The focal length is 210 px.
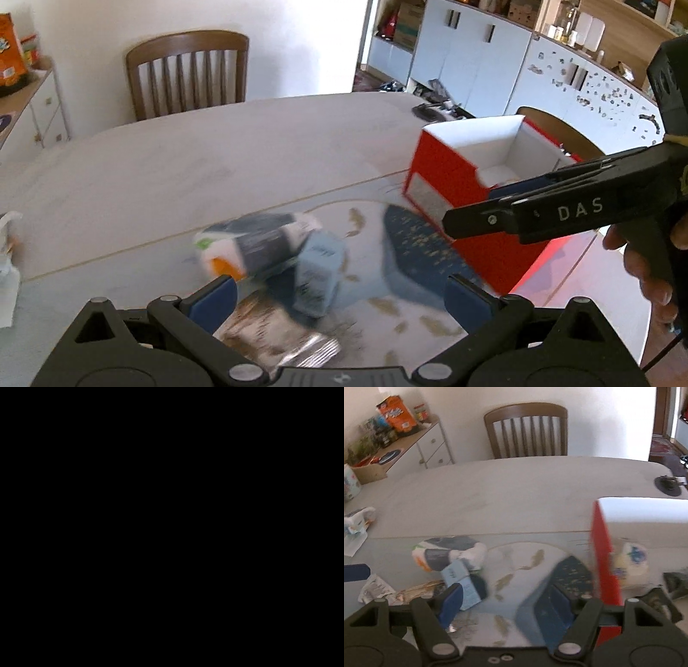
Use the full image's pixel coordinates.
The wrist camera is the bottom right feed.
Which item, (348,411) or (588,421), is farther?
(588,421)

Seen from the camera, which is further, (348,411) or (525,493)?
(348,411)

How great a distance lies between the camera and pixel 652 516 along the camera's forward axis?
0.908ft

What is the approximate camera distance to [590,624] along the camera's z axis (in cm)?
6.8

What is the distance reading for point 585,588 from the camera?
0.986 feet

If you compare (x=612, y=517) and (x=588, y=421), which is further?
(x=588, y=421)

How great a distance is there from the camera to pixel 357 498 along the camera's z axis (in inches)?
25.15

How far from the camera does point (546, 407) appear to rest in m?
0.99

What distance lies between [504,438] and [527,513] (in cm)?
88.4

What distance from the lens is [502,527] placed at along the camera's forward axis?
0.42 metres

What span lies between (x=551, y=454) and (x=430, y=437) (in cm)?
69.4

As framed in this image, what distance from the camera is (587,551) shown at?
1.143ft

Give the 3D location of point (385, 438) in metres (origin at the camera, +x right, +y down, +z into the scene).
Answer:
(-0.696, -0.488, 0.925)

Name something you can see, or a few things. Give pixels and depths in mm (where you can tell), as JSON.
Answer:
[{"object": "wooden chair", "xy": [527, 430], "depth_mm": 1134}, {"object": "red box", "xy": [601, 571], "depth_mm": 248}, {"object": "light-blue box", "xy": [464, 583]}, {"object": "crumpled wrapper", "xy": [374, 590], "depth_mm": 324}, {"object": "tissue pack", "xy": [631, 568], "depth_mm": 259}]

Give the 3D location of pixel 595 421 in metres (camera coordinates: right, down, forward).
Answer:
(0.459, -0.608, 1.057)

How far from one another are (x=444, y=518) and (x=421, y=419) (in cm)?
90.0

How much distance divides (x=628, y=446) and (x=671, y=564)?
3.591ft

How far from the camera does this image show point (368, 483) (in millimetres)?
709
